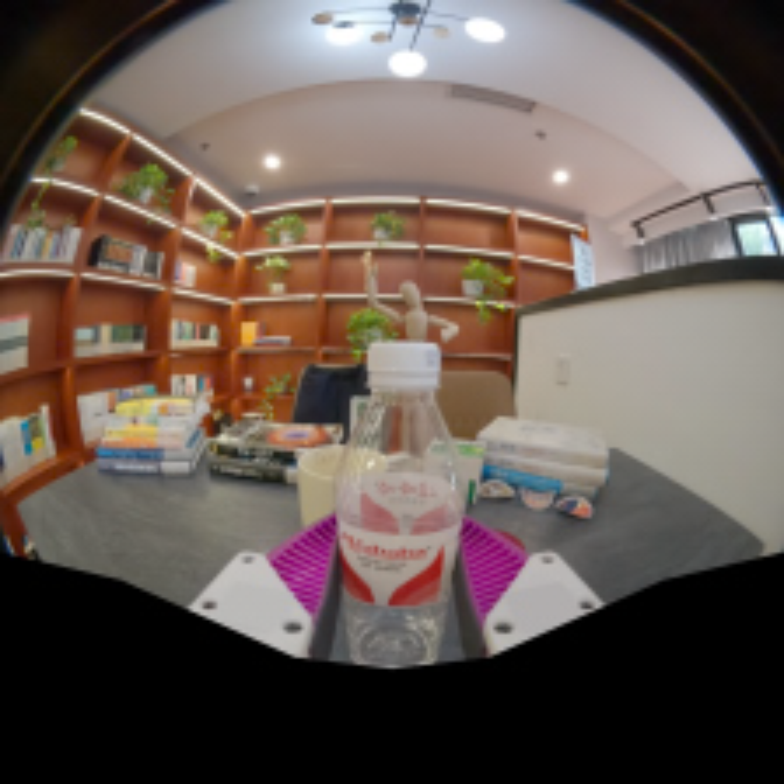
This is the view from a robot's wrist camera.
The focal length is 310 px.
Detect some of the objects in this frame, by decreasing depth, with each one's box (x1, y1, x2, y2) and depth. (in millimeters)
green potted plant: [259, 374, 294, 420]; 2410 mm
wooden bookshelf: [0, 112, 588, 536]; 2325 mm
green potted plant: [346, 308, 399, 360]; 2314 mm
green potted plant: [256, 256, 290, 294]; 2305 mm
green potted plant: [462, 259, 514, 322]; 2228 mm
green potted plant: [371, 210, 406, 242]; 2213 mm
green potted plant: [266, 214, 308, 245]; 2200 mm
green potted plant: [200, 210, 228, 238]; 1804 mm
brown chair: [438, 371, 514, 441]; 1124 mm
wooden mannequin figure: [364, 252, 458, 343]; 480 mm
book: [476, 416, 609, 469]; 449 mm
beige cup: [298, 444, 385, 528]; 251 mm

